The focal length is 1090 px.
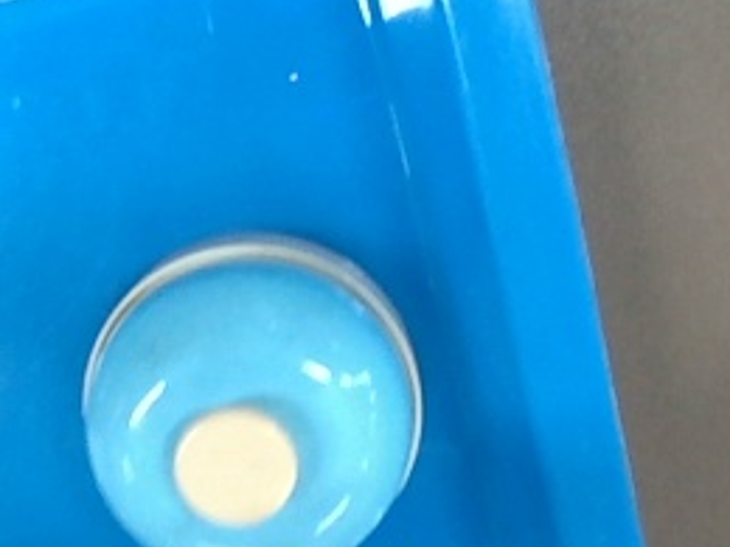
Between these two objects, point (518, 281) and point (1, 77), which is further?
point (1, 77)

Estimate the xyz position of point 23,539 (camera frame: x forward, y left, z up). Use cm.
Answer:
(21.9, 7.1, -5.6)

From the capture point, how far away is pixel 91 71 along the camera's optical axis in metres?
0.201

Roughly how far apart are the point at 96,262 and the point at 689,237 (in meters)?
0.112

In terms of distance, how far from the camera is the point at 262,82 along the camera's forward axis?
0.201 metres

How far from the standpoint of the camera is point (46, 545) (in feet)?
0.718

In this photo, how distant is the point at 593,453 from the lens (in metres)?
0.182

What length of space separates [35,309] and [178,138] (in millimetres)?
44

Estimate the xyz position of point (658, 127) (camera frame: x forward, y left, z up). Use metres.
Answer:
(0.206, -0.053, 0.026)

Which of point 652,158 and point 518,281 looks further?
point 652,158

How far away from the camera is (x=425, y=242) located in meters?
0.205

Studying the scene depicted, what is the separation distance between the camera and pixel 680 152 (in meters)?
0.207

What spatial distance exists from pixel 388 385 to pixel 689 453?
0.070m

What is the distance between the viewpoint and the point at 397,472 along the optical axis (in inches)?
7.42

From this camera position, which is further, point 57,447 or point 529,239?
point 57,447

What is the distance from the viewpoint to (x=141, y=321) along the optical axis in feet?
0.600

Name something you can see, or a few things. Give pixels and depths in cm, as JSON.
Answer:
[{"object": "blue bell", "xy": [251, 410], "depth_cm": 17.2}]

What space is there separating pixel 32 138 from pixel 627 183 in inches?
4.39
